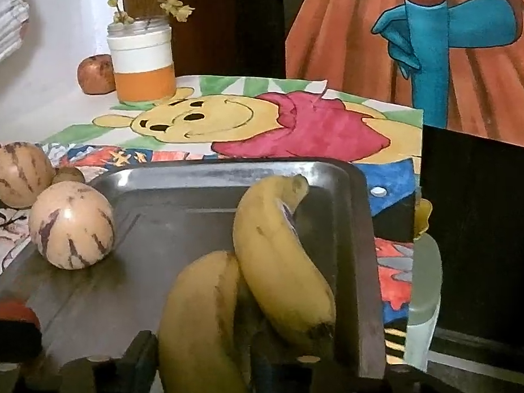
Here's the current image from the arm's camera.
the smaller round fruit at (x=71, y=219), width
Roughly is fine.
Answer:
around 5 centimeters
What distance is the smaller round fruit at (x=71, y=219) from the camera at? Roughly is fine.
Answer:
around 22 centimeters
